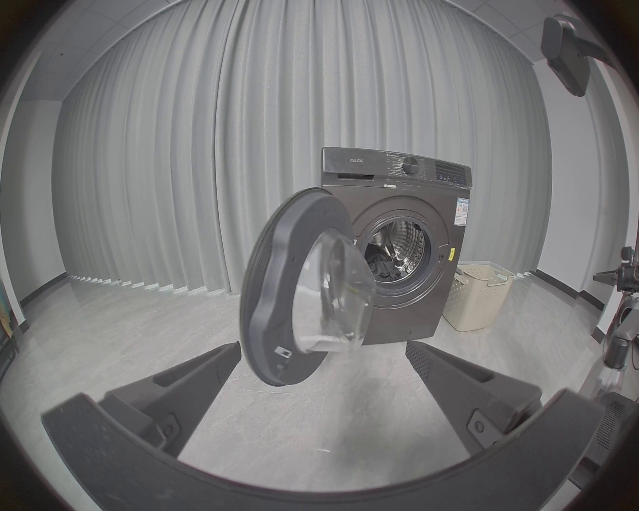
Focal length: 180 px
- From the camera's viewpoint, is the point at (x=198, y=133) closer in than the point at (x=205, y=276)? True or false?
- True
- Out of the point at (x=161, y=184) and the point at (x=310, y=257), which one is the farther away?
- That's the point at (x=161, y=184).
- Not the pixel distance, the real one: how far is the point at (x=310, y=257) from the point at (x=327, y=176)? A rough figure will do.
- Around 14 inches.
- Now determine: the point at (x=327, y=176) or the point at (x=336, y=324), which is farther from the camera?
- The point at (x=327, y=176), it's more distant.
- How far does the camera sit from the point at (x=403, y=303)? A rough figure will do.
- 28 inches.
